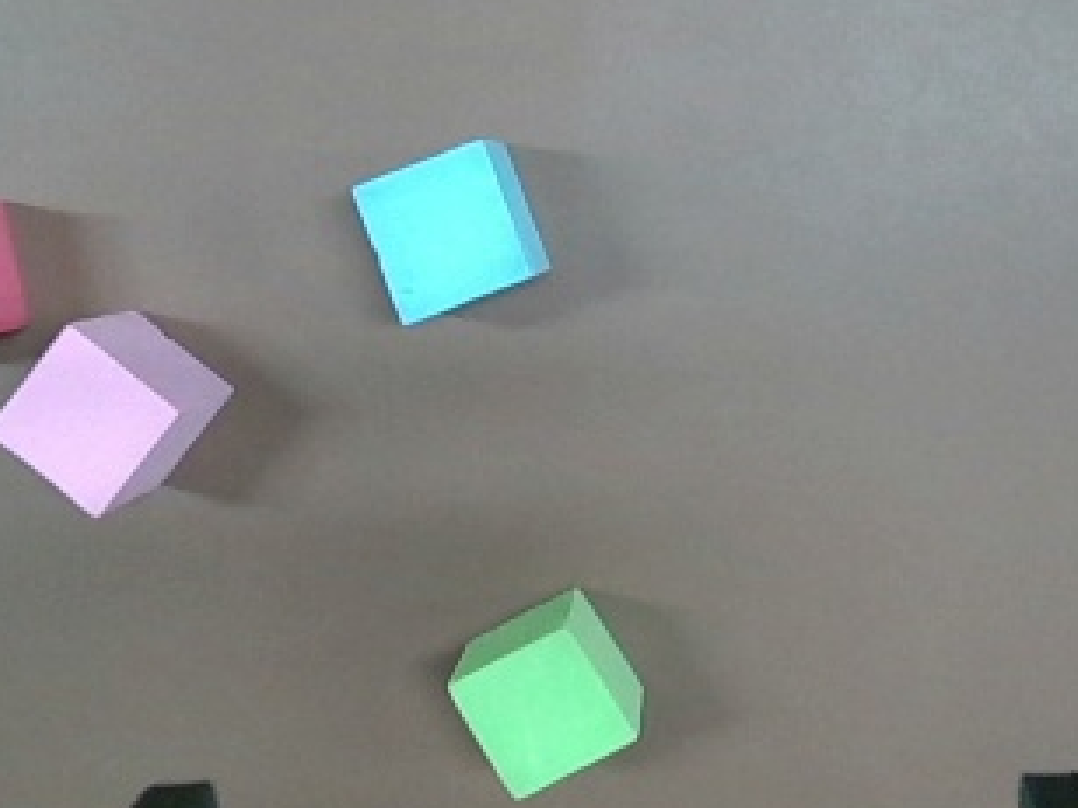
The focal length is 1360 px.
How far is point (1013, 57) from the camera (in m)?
0.608
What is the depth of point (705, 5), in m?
0.607
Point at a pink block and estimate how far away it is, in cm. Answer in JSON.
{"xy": [113, 404], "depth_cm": 56.0}
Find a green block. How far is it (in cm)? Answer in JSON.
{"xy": [547, 690], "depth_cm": 57.3}
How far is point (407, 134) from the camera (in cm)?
61.3
